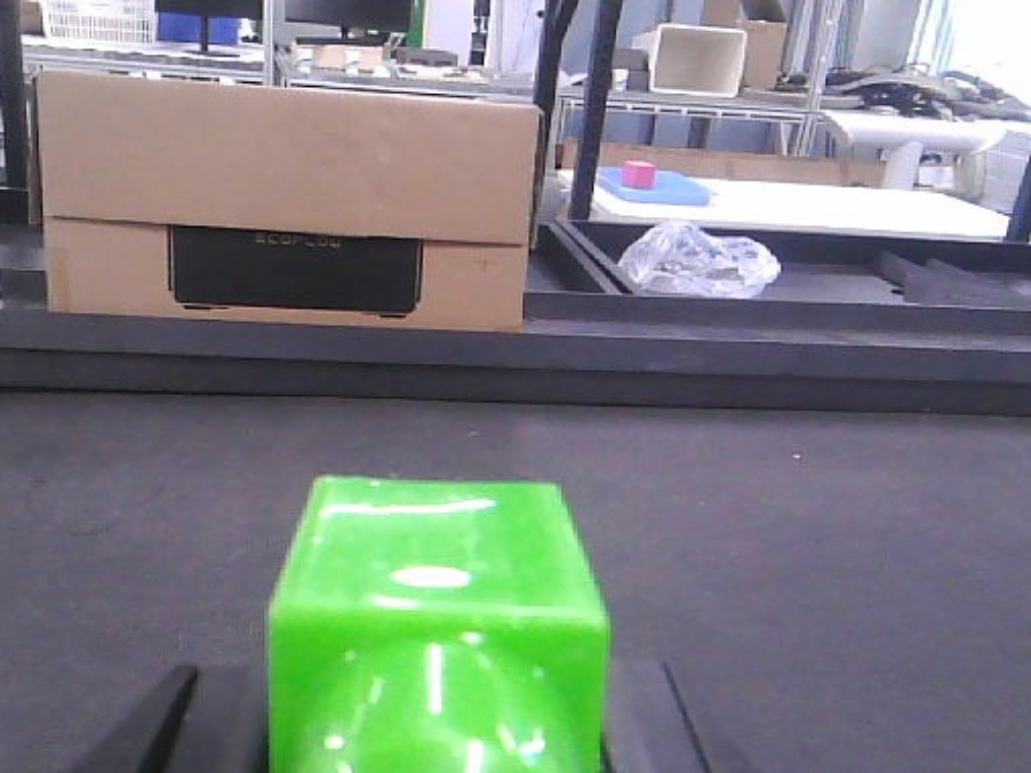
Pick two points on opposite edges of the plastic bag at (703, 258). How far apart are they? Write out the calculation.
True size ≈ 24.8 cm
Edges: (625, 253), (778, 264)
Size in the image = √((778 - 625)² + (264 - 253)²) = 153 px
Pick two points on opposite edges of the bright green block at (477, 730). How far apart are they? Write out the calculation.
True size ≈ 2.9 cm
Edges: (271, 725), (598, 733)
Size in the image = √((598 - 271)² + (733 - 725)²) = 327 px
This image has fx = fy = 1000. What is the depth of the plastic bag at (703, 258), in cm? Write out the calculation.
Distance from the camera = focal length × true size / size in the image = 1000 × 24.8 / 153 = 162.1 cm
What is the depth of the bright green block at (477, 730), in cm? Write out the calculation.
Distance from the camera = focal length × true size / size in the image = 1000 × 2.9 / 327 = 8.9 cm
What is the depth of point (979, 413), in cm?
106.2
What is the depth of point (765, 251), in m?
1.721
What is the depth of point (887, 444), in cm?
97.6
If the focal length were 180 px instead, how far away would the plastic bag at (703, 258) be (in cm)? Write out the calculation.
Distance from the camera = focal length × true size / size in the image = 180 × 24.8 / 153 = 29.2 cm
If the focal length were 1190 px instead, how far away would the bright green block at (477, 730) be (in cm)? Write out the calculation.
Distance from the camera = focal length × true size / size in the image = 1190 × 2.9 / 327 = 10.6 cm
